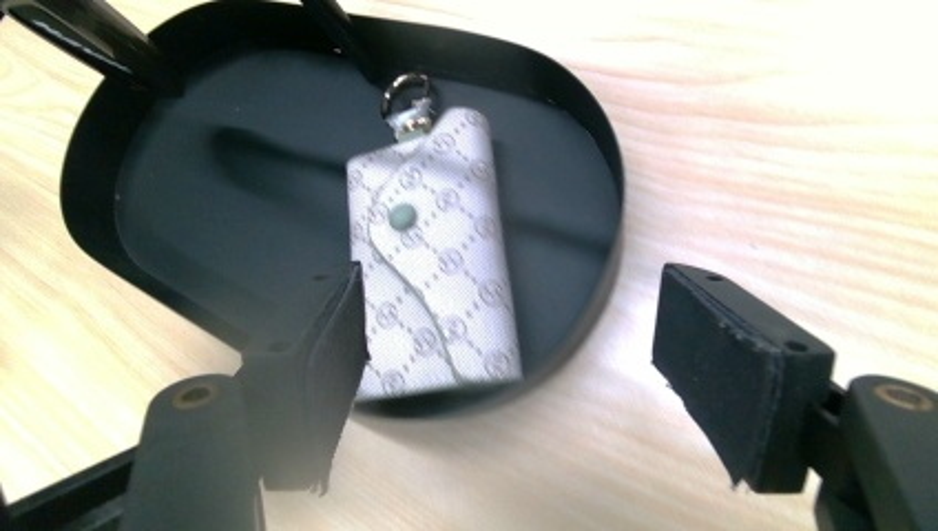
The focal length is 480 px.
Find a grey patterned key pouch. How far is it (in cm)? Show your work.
Position in the image: (428, 248)
Edge pixels: (353, 255), (500, 235)
Size in the image = √((500 − 353)² + (255 − 235)²) = 148 px
True size ≈ 5.9 cm
Depth = focal length × true size ÷ size in the image = 480 × 5.9 ÷ 148 = 19.1 cm
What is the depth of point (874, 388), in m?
0.064
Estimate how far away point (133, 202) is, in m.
0.273
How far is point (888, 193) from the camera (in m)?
0.159
